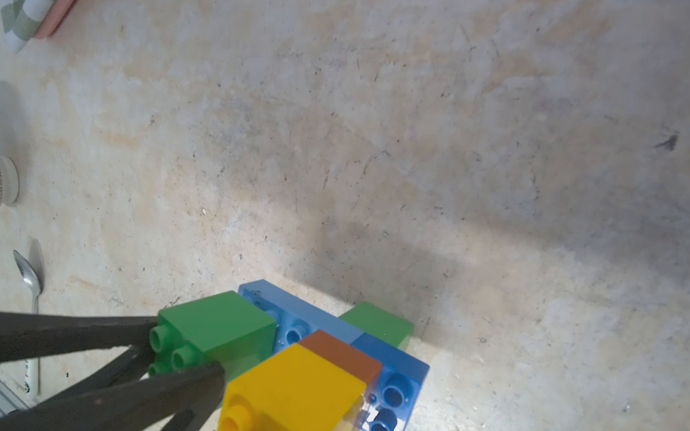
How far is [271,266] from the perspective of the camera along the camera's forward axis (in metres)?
0.227

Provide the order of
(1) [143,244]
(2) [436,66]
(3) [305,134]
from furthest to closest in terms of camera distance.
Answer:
(1) [143,244] > (3) [305,134] > (2) [436,66]

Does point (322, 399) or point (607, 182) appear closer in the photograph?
point (322, 399)

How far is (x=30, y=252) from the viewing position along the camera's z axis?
0.370 metres

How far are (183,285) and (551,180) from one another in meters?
0.259

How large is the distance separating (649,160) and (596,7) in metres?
0.063

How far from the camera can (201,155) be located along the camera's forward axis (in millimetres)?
253

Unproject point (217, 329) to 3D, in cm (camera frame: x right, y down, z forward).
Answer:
(-4.9, 4.0, 11.9)

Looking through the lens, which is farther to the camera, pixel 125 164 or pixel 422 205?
pixel 125 164

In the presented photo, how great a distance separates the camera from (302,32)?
0.217 m

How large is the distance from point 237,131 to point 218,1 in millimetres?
83

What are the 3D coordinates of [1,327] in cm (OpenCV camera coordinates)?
(-9.9, 3.0, 8.5)

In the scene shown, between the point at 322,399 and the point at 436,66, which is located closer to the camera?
the point at 322,399

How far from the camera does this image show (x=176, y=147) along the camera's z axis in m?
0.264

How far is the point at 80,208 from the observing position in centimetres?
32.2

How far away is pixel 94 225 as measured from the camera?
0.313m

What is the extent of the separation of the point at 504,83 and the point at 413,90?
1.67 inches

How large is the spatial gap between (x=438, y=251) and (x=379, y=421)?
0.090m

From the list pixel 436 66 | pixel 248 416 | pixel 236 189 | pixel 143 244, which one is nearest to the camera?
pixel 248 416

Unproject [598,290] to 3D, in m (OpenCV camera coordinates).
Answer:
(0.112, 0.032, 0.156)

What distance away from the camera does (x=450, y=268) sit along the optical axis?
0.180 m

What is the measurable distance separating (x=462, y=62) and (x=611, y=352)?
14.3 centimetres

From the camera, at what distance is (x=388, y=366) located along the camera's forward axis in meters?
0.123
